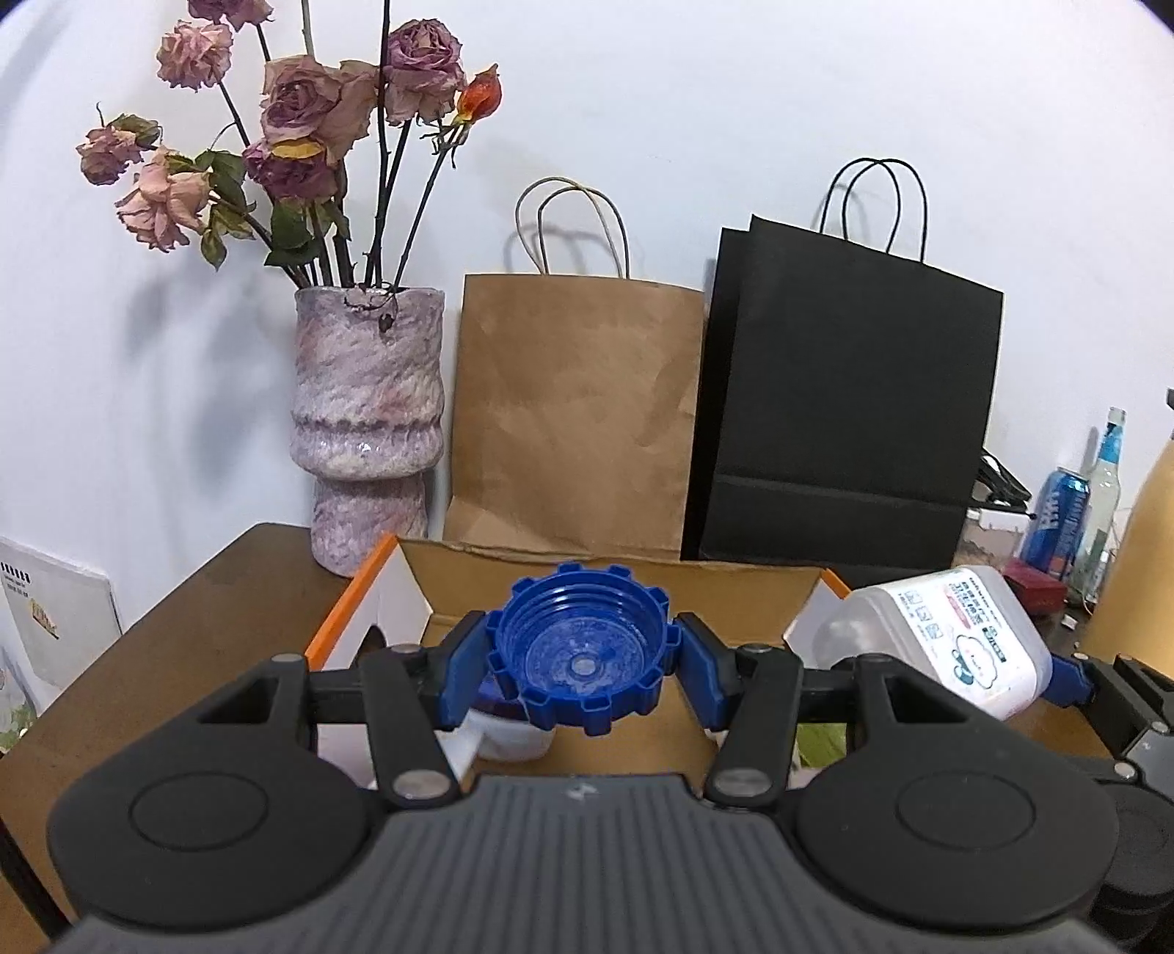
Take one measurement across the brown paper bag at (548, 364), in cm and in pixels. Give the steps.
Physical size: about 20.3 cm
Edges: (458, 355), (697, 379)
Apparent size = sqrt((697 - 458)^2 + (379 - 355)^2) = 240 px
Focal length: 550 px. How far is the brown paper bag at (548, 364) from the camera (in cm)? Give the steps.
Depth = focal length * physical size / apparent size = 550 * 20.3 / 240 = 46.5 cm
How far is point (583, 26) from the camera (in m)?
0.38
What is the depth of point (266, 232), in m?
0.34
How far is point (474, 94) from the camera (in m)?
0.22
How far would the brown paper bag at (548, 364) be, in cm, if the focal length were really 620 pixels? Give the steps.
Depth = focal length * physical size / apparent size = 620 * 20.3 / 240 = 52.4 cm
